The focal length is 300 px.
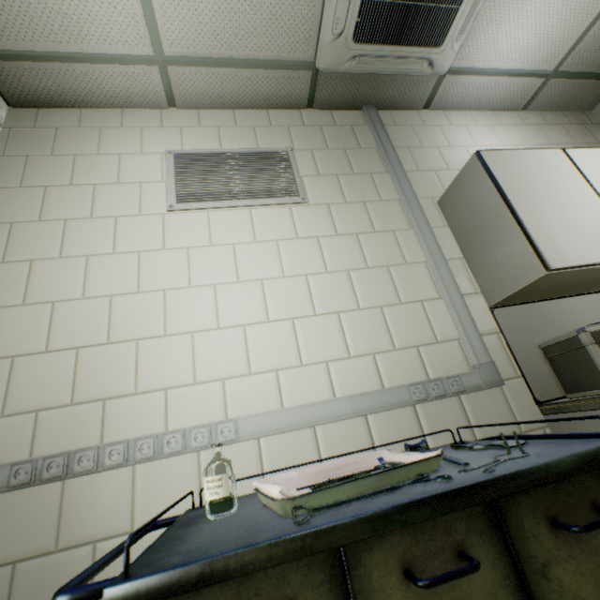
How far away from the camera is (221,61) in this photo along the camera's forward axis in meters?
1.93

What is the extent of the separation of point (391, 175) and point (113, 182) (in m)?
1.79

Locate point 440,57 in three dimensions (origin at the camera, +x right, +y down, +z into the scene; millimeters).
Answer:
(979, -1693, 2096)

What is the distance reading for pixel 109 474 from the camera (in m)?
1.17

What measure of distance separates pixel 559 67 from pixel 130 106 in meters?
3.32

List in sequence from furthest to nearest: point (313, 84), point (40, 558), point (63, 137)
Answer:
point (313, 84)
point (63, 137)
point (40, 558)

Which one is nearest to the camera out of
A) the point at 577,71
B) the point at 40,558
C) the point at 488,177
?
the point at 40,558

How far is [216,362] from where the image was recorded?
1414 millimetres

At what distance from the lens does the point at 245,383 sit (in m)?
1.39

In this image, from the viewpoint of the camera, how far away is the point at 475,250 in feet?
5.87

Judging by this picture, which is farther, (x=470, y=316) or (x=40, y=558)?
(x=470, y=316)

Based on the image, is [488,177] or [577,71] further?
[577,71]

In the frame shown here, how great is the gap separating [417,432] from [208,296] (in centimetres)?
121

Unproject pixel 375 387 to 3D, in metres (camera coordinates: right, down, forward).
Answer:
(0.37, 0.43, 1.46)

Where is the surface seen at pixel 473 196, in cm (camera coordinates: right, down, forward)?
(102, -61, 175)

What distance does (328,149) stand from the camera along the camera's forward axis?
216 centimetres

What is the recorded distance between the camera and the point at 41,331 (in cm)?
137

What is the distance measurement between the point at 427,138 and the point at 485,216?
1.05 meters

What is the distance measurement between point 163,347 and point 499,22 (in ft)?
9.73

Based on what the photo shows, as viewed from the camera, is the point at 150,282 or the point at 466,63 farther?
the point at 466,63

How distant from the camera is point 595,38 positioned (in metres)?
2.26

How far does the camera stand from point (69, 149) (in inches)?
72.7

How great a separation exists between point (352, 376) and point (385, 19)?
7.01 ft
